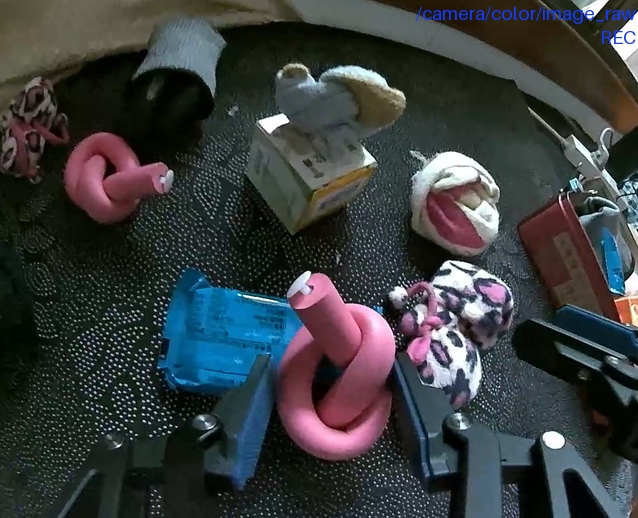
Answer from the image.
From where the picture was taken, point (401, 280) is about 18.6 cm away.
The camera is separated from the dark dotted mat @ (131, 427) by 11.4 cm.
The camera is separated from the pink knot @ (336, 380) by 11.3 cm.
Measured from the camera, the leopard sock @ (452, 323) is 14.8 cm away.
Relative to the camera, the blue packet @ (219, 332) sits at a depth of 12.8 cm.
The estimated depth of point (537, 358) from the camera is 10.6 cm.
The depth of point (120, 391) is 12.0 cm.
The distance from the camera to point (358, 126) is 13.3 cm.
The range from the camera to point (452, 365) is 13.0 cm.
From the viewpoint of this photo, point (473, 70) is 36.7 cm away.
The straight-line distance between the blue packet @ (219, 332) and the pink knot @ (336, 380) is 5.3 cm.
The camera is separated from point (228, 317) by 13.2 cm.
